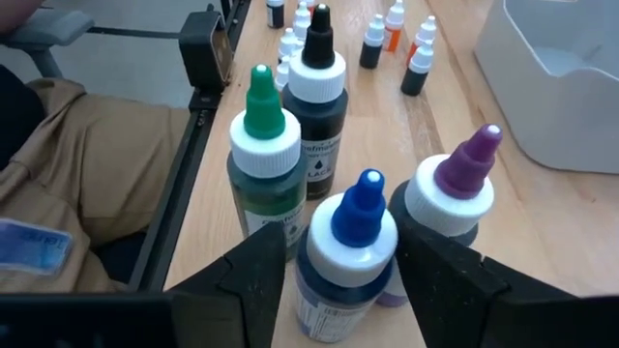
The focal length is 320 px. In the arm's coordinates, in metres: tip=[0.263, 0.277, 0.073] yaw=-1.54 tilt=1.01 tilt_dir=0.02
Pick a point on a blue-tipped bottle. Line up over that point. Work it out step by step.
Blue-tipped bottle: pixel (349, 240)
Spot straight below the gripper: (341, 229)
Error right in the image ≈ 0.001 m
Error up in the image ≈ -0.012 m
Image right, in the arm's axes = (cos(yaw), sin(yaw)) = (cos(-1.54), sin(-1.54)) = (0.031, -1.000)
Image up, in the arm's axes = (-sin(yaw), cos(yaw)) = (1.000, 0.031)
Move = error right × image right + error up × image up = 0.001 × (0.031, -1.000) + (-0.012) × (1.000, 0.031) = (-0.012, -0.001) m
Target = tip + move = (0.263, 0.277) + (-0.012, -0.001) = (0.251, 0.276) m
Distance to move = √((-0.012)² + (-0.001)²) = 0.012 m
Lined up already (within 0.02 m)? 0.012 < 0.02, so yes
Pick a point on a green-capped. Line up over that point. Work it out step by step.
Green-capped: pixel (263, 121)
Spot straight below the gripper: (341, 229)
Error right in the image ≈ -0.028 m
Error up in the image ≈ 0.031 m
Image right, in the arm's axes = (cos(yaw), sin(yaw)) = (cos(-1.54), sin(-1.54)) = (0.031, -1.000)
Image up, in the arm's axes = (-sin(yaw), cos(yaw)) = (1.000, 0.031)
Move = error right × image right + error up × image up = -0.028 × (0.031, -1.000) + 0.031 × (1.000, 0.031) = (0.030, 0.029) m
Target = tip + move = (0.263, 0.277) + (0.030, 0.029) = (0.293, 0.306) m
Distance to move = √(0.030² + 0.029²) = 0.042 m
Lined up already (within 0.02 m)? 0.042 ≥ 0.02, so no
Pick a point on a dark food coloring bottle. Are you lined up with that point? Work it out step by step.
Dark food coloring bottle: pixel (267, 170)
Spot straight below the gripper: (341, 229)
Error right in the image ≈ -0.027 m
Error up in the image ≈ 0.023 m
Image right, in the arm's axes = (cos(yaw), sin(yaw)) = (cos(-1.54), sin(-1.54)) = (0.031, -1.000)
Image up, in the arm's axes = (-sin(yaw), cos(yaw)) = (1.000, 0.031)
Move = error right × image right + error up × image up = -0.027 × (0.031, -1.000) + 0.023 × (1.000, 0.031) = (0.022, 0.028) m
Target = tip + move = (0.263, 0.277) + (0.022, 0.028) = (0.285, 0.305) m
Distance to move = √(0.022² + 0.028²) = 0.036 m
Lined up (within 0.02 m)? 0.036 ≥ 0.02, so no
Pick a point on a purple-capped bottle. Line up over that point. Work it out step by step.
Purple-capped bottle: pixel (441, 202)
Spot straight below the gripper: (341, 229)
Error right in the image ≈ 0.031 m
Error up in the image ≈ 0.003 m
Image right, in the arm's axes = (cos(yaw), sin(yaw)) = (cos(-1.54), sin(-1.54)) = (0.031, -1.000)
Image up, in the arm's axes = (-sin(yaw), cos(yaw)) = (1.000, 0.031)
Move = error right × image right + error up × image up = 0.031 × (0.031, -1.000) + 0.003 × (1.000, 0.031) = (0.004, -0.031) m
Target = tip + move = (0.263, 0.277) + (0.004, -0.031) = (0.267, 0.246) m
Distance to move = √(0.004² + (-0.031)²) = 0.031 m
Lined up already (within 0.02 m)? 0.031 ≥ 0.02, so no
